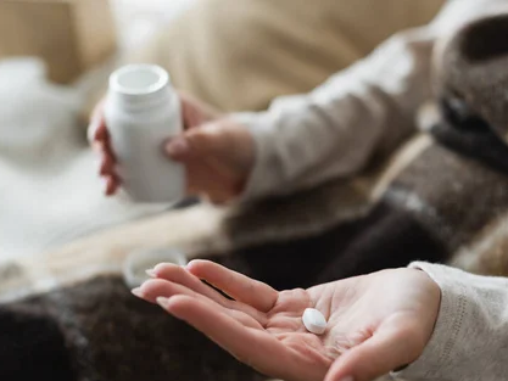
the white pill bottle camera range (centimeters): 88.9
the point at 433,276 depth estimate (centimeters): 72.7
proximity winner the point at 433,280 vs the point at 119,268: point at 433,280
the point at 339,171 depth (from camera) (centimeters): 106.7
